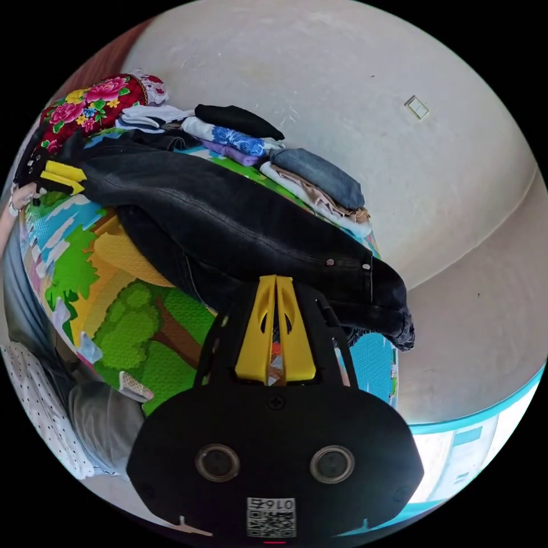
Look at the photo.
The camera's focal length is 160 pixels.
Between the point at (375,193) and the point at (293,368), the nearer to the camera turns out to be the point at (293,368).
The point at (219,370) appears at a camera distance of 58mm.
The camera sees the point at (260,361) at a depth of 62mm.
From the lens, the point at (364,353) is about 346mm away.
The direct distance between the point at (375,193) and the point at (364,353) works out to 1038mm.
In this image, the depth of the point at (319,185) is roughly 577mm.
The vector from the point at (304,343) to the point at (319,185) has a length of 670mm.
